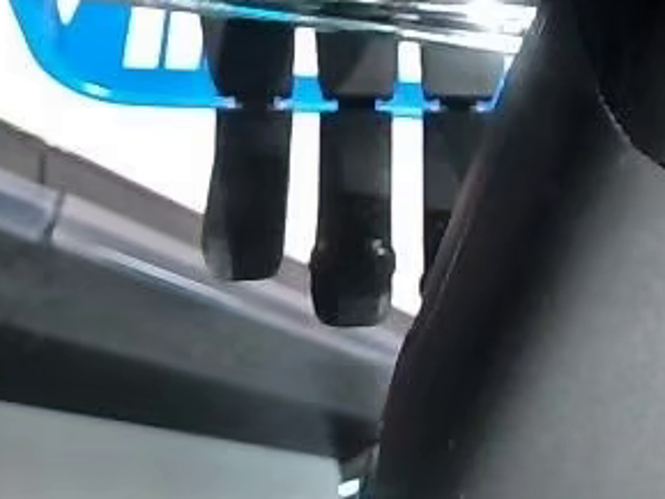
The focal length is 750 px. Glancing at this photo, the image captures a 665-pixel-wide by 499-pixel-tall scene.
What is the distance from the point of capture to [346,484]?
1.463 m

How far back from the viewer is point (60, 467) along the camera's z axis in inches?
40.98

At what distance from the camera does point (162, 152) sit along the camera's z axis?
0.948 m

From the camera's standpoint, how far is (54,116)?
870 mm

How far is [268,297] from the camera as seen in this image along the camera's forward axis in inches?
40.23

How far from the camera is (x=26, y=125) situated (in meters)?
0.869

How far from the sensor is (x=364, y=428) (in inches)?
55.73

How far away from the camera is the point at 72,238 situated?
823 millimetres

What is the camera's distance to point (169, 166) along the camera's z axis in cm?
96.9
